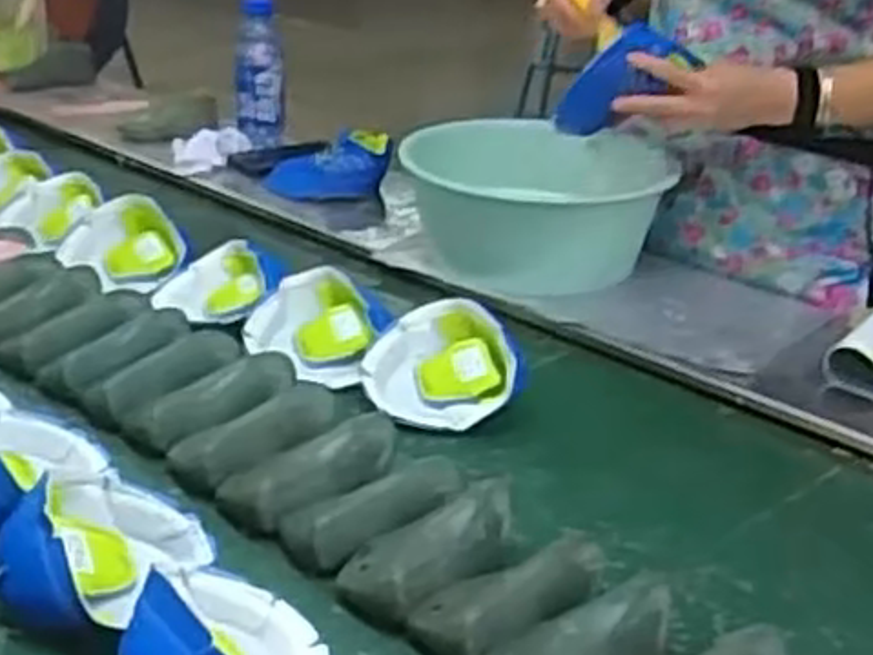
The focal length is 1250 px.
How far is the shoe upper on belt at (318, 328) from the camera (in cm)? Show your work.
Edges: (246, 319), (360, 380)
True size ≈ 12.6 cm
Apparent size = √((360 − 246)² + (380 − 319)²) = 129 px
Depth = focal length × true size ÷ apparent size = 1250 × 12.6 ÷ 129 = 122.1 cm
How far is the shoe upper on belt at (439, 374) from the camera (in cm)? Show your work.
Edges: (360, 367), (520, 367)
True size ≈ 14.9 cm
Apparent size = 520 − 360 = 160 px
Depth = focal length × true size ÷ apparent size = 1250 × 14.9 ÷ 160 = 116.4 cm
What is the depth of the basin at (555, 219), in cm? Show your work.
Edges: (396, 154), (679, 179)
True size ≈ 33.5 cm
Apparent size = √((679 − 396)² + (179 − 154)²) = 284 px
Depth = focal length × true size ÷ apparent size = 1250 × 33.5 ÷ 284 = 147.4 cm
